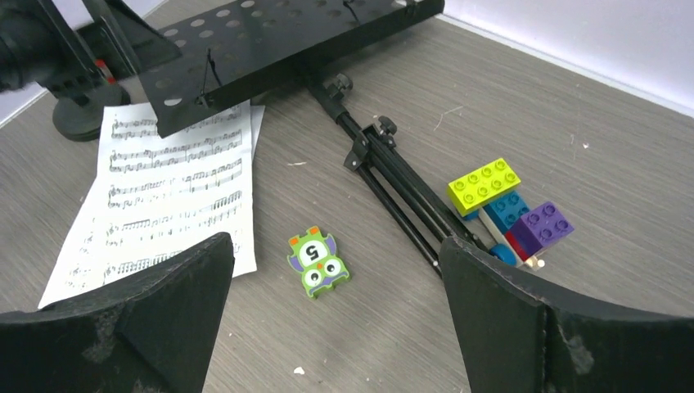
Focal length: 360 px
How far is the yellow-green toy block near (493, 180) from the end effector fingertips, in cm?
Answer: Roughly 24.6 centimeters.
